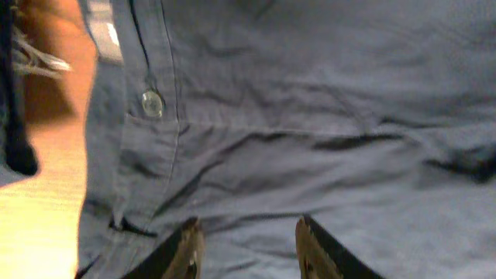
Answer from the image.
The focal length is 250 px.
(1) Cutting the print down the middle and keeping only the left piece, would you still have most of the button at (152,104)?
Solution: yes
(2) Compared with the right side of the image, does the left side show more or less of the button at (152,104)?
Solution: more
